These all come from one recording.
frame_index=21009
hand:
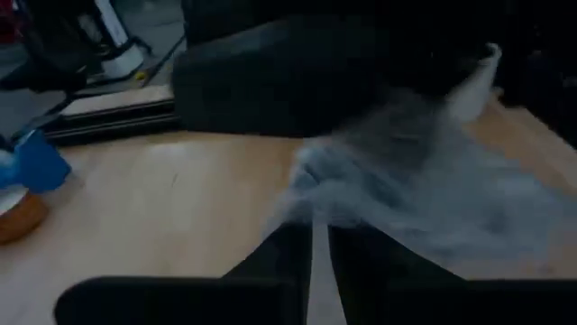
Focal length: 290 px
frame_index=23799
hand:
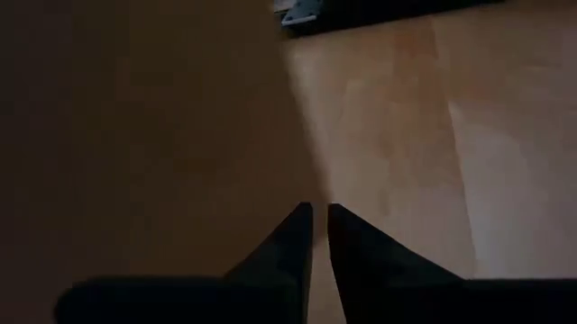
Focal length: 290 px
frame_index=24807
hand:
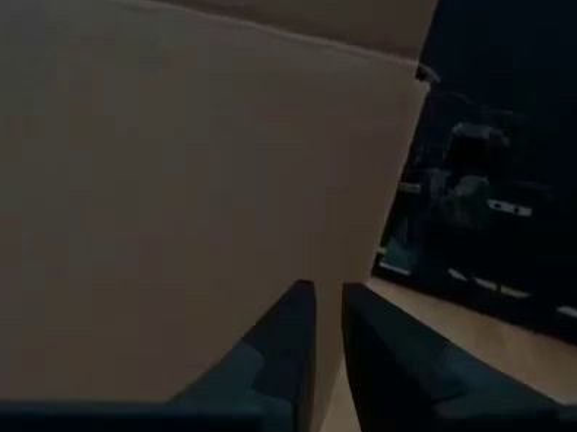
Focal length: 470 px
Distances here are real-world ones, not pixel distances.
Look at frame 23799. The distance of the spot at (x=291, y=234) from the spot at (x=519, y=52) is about 0.300 meters.
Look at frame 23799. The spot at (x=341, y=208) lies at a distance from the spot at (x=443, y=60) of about 0.257 meters.
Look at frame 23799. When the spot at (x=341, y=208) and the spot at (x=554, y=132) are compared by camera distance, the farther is the spot at (x=554, y=132).
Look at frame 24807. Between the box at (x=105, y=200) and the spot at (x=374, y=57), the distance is 0.114 meters.
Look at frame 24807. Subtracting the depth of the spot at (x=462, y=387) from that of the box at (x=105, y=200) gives 0.124 meters.
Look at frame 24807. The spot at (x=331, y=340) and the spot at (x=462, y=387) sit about 0.124 meters from each other.
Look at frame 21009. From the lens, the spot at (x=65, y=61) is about 2.059 meters away.
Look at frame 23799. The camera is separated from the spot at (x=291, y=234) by 0.077 meters.
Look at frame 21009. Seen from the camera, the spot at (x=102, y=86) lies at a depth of 2.558 meters.
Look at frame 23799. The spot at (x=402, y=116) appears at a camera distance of 0.244 meters.
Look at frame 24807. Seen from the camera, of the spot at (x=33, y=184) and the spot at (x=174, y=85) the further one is the spot at (x=33, y=184).
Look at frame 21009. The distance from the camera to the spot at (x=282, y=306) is 0.034 meters.
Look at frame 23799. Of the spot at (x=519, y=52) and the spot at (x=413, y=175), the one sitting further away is the spot at (x=519, y=52).
